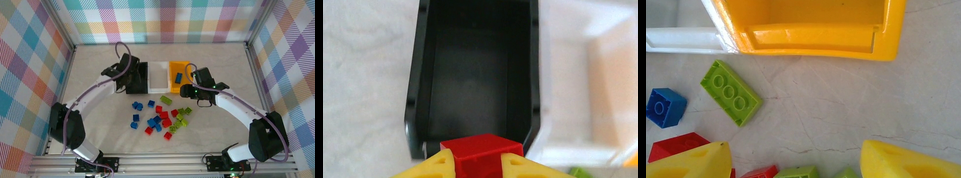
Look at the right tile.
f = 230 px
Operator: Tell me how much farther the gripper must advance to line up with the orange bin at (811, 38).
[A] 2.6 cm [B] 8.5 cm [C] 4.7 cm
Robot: B
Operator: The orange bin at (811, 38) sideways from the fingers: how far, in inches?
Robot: 0.5 in right
